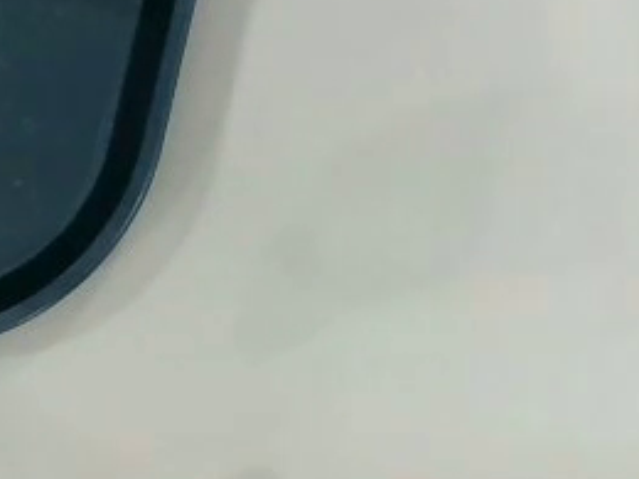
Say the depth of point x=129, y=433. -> 20.0 cm, roughly.
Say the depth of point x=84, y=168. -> 20.8 cm, roughly.
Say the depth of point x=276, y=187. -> 21.3 cm, roughly.
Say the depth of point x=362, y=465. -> 20.5 cm, roughly.
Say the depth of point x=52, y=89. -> 20.9 cm, roughly.
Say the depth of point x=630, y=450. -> 21.4 cm, roughly.
